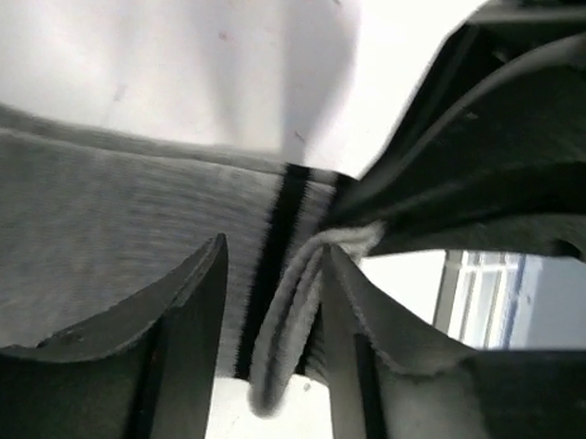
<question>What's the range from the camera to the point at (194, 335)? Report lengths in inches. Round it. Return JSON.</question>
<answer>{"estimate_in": 4}</answer>
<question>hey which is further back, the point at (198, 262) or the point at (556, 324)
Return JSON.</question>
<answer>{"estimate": "point at (556, 324)"}</answer>
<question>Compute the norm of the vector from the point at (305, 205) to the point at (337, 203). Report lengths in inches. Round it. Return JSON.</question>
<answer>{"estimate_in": 1}</answer>
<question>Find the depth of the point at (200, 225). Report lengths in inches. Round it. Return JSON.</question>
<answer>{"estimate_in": 7}</answer>
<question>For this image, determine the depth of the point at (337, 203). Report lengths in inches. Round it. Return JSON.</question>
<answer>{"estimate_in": 6}</answer>
